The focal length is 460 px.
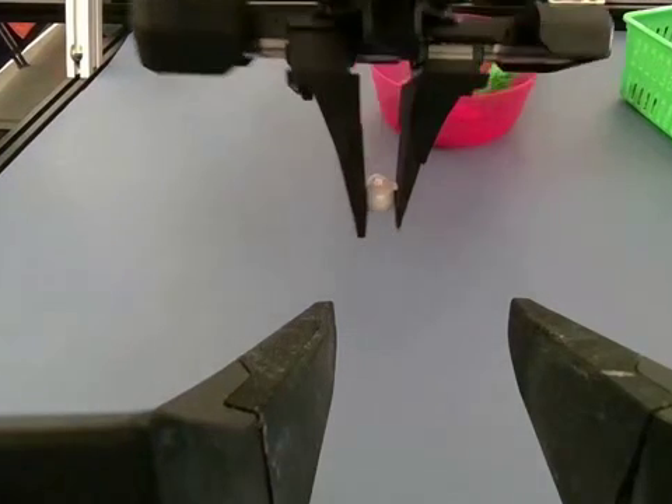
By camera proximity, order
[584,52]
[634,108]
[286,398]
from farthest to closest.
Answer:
1. [634,108]
2. [584,52]
3. [286,398]

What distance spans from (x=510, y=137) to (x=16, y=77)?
257.9cm

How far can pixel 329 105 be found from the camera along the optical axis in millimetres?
187

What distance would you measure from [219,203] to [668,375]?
0.26 m

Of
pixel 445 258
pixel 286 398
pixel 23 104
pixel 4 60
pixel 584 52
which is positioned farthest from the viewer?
pixel 4 60

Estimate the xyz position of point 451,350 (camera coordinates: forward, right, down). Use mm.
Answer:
(207, 54, 46)

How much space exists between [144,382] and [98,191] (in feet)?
0.50

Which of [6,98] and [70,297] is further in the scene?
[6,98]

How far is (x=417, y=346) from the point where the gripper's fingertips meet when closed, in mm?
107

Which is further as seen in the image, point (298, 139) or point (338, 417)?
point (298, 139)

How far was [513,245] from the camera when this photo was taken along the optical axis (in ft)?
0.80

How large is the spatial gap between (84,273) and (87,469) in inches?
9.89

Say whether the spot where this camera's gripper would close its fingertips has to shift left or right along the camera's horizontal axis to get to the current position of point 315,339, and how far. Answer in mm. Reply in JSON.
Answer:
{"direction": "left", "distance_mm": 24}

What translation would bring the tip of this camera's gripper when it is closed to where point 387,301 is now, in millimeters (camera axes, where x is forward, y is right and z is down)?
(120, 6, 7)

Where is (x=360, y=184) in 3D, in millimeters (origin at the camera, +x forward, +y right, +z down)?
(204, 11, -31)

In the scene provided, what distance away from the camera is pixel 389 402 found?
0.19 meters

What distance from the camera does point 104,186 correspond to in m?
0.31

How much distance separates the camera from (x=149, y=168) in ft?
1.04

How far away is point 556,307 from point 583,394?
6.32 inches

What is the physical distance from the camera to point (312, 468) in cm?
8.7

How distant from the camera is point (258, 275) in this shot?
0.25 meters

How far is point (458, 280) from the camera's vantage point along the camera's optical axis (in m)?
0.23

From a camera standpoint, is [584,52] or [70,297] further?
[70,297]

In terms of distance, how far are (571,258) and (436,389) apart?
10.7 cm

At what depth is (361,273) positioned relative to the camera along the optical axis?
0.792ft

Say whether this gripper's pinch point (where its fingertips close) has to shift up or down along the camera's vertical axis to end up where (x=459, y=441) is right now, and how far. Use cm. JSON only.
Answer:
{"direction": "down", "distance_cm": 5.9}

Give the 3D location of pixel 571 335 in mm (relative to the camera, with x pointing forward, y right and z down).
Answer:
(79, 43, 15)
